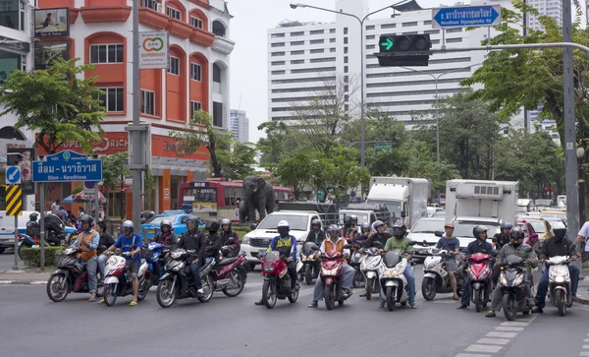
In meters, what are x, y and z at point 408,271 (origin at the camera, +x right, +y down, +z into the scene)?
(2.13, 1.73, 15.73)

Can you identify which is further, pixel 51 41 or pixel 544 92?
pixel 51 41

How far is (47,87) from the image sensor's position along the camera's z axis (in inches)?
1321

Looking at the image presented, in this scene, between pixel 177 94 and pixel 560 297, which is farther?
pixel 177 94

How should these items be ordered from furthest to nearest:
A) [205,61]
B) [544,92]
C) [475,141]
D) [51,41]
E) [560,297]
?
[475,141], [205,61], [51,41], [544,92], [560,297]

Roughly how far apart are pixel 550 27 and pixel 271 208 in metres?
14.5

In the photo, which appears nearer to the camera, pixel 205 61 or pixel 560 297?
pixel 560 297

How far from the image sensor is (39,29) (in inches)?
1956

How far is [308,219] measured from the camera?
953 inches

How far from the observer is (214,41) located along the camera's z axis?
63.3 metres

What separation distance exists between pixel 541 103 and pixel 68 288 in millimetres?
17541

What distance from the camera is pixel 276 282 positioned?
51.9 feet

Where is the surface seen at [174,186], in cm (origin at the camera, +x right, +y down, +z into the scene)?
(-839, 55, 5900)

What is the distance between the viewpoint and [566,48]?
1920 cm

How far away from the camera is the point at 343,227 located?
2338 centimetres

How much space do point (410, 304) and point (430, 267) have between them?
137 centimetres

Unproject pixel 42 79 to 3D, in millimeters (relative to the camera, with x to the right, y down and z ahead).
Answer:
(-9931, -3910, 33344)

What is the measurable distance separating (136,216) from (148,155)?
5.32 feet

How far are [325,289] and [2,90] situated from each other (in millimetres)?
26770

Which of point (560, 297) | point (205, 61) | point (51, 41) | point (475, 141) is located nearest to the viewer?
point (560, 297)

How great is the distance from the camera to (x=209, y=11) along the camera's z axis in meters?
63.1

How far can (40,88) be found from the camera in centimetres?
3366

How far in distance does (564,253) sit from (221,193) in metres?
32.4
